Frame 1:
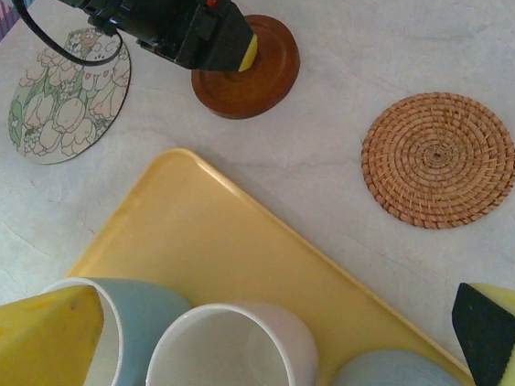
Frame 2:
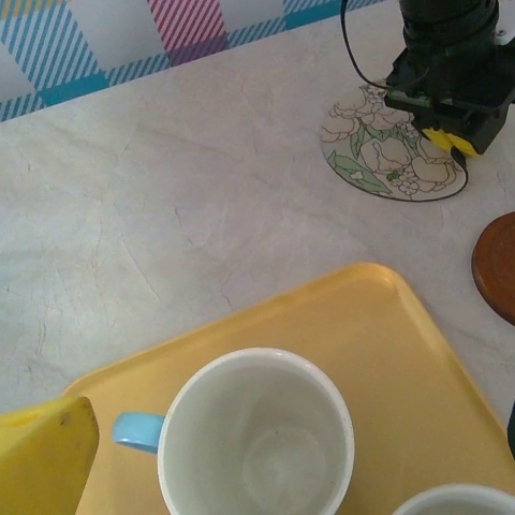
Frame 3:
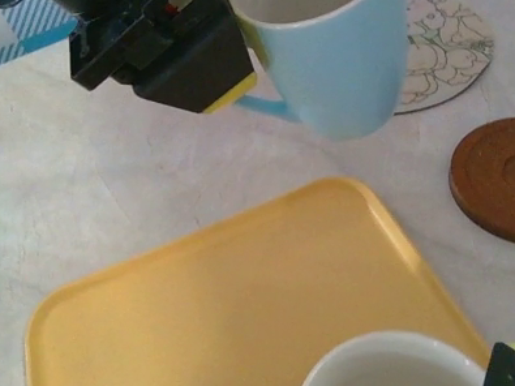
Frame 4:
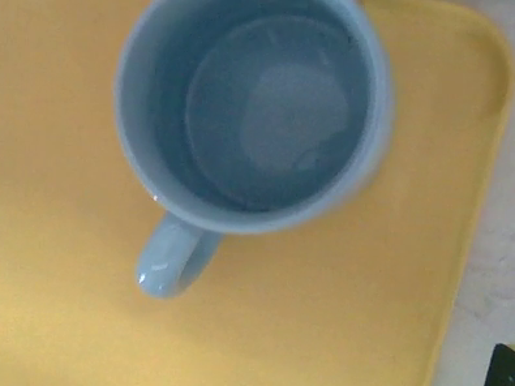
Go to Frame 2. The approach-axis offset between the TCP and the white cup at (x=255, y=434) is 11.9 cm.
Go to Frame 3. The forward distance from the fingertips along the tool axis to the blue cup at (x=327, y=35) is 16.6 cm.
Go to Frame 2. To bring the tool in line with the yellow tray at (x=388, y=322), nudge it right.
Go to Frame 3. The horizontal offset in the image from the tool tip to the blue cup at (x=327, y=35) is 4.3 cm to the right.
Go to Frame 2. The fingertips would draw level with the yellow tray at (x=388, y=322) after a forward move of 18.8 cm.
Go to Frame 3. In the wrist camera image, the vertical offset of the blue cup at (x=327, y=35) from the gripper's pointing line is 2.9 cm up.
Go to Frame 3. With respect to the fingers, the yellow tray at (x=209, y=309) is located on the left.
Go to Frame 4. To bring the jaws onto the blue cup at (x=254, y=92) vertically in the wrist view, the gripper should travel 0.1 cm up.
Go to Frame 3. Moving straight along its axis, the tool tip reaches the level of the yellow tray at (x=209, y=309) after 20.8 cm.
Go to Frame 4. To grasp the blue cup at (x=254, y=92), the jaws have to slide right.
